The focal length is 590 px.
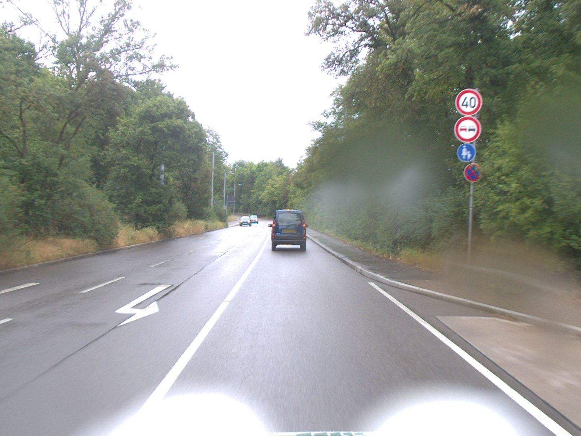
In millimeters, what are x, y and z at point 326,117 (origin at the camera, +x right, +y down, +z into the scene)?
(2918, -7744, 47210)

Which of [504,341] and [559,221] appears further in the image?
[559,221]

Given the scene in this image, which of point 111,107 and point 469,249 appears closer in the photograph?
point 469,249

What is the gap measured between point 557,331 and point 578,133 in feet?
14.9

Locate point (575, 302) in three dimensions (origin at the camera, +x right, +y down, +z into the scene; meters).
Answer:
(4.96, 1.41, 10.03)

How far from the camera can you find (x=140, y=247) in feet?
92.1

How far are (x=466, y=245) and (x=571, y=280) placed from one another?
191 inches

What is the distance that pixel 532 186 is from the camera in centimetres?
1132

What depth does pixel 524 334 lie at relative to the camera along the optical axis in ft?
25.8

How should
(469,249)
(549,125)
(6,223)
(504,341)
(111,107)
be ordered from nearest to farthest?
(504,341)
(549,125)
(6,223)
(469,249)
(111,107)

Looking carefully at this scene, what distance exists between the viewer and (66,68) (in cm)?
1949

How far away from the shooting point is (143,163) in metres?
33.8

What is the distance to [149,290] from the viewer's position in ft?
40.4

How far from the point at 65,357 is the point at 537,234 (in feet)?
28.2

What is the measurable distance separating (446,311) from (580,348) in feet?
9.41

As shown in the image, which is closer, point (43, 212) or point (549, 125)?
point (549, 125)

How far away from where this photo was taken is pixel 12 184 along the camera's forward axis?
15.7 metres

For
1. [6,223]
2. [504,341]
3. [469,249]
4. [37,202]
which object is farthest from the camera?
[37,202]

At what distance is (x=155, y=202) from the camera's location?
1379 inches

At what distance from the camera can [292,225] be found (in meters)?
26.4

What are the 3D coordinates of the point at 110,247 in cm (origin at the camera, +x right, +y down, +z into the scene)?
(-754, 118, 2496)

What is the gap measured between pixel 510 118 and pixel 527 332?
825cm

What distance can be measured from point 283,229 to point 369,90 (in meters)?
7.16
